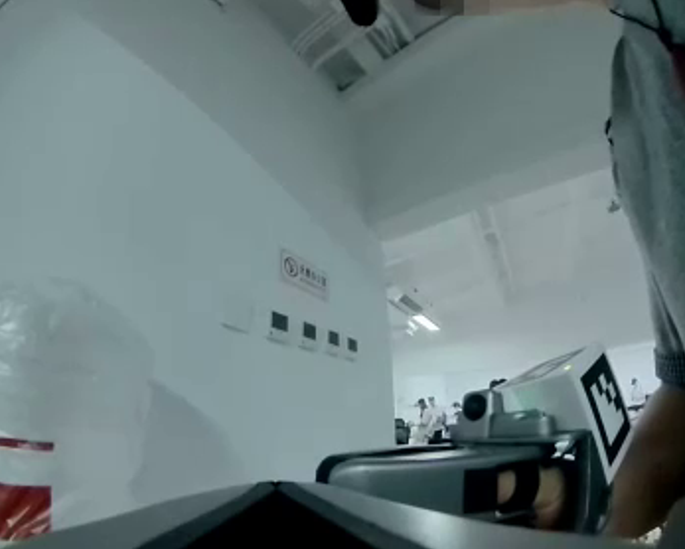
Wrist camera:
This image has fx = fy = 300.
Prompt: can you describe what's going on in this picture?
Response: it's a tilted view looking up in a bright indoor space with a pale wall that has a sign and a row of small panels on it. on the right, someone's arm is next to a handheld device with a small camera and a black and white marker, and there are people far off in the background. a shiny, clear-looking plastic item with red and white on it sits at the left edge.

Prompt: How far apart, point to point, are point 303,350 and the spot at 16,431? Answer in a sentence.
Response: Between point 303,350 and the spot at 16,431, the distance is 761 millimetres.

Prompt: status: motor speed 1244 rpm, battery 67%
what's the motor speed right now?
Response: 1244 rpm

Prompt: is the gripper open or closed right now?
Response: i can't tell from this view, since its jaws aren't clearly visible.

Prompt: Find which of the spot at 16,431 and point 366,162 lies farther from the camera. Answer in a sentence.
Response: Given the spot at 16,431 and point 366,162, the farther one from the lens is point 366,162.

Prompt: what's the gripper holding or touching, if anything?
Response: nothing that i can make out

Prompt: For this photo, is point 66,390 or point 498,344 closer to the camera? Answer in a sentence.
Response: Out of point 66,390 and point 498,344, closest to the camera is point 66,390.

